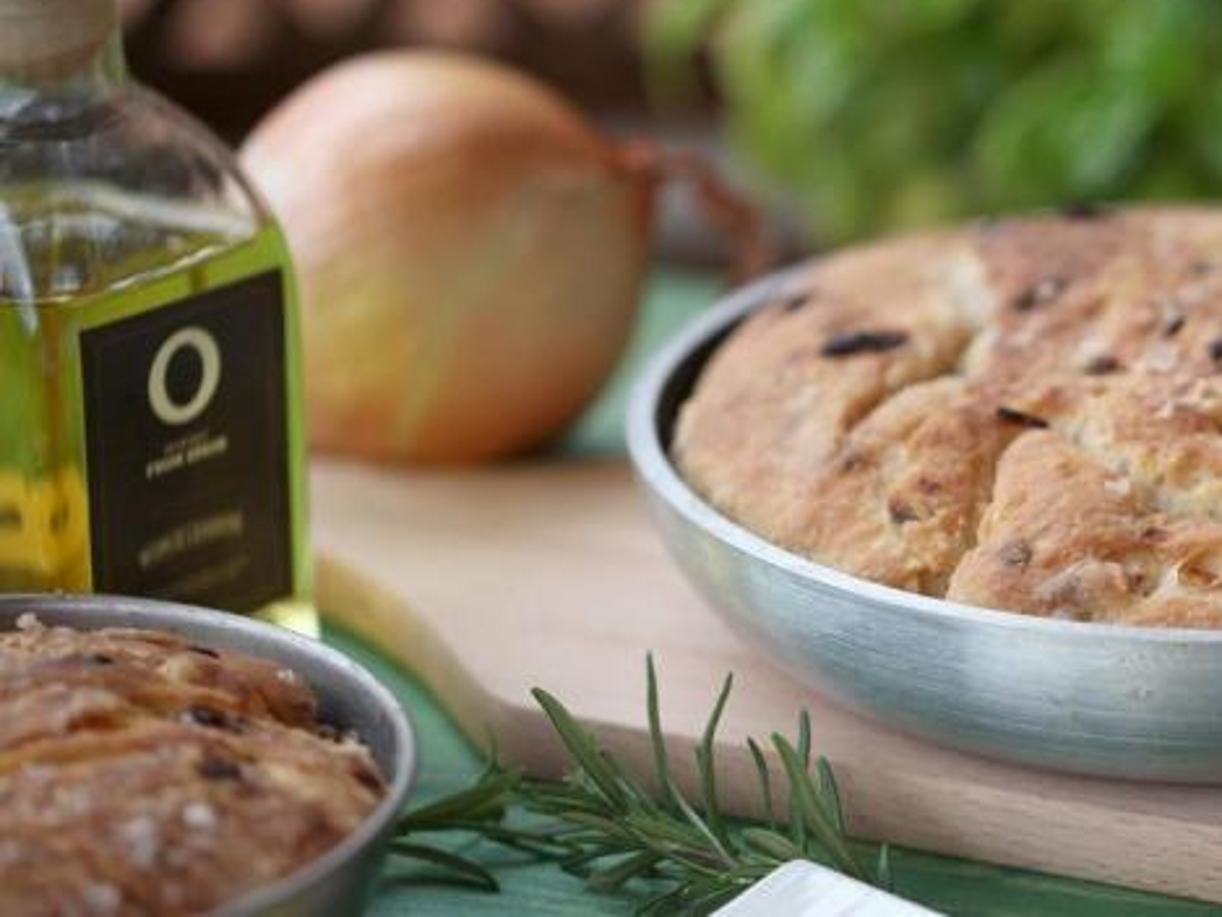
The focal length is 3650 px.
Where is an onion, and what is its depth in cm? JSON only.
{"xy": [452, 253], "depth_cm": 78.2}
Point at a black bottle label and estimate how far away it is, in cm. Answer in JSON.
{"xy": [191, 449], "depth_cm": 65.7}
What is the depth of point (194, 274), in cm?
65.1
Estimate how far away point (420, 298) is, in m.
0.780
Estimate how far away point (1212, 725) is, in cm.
60.8
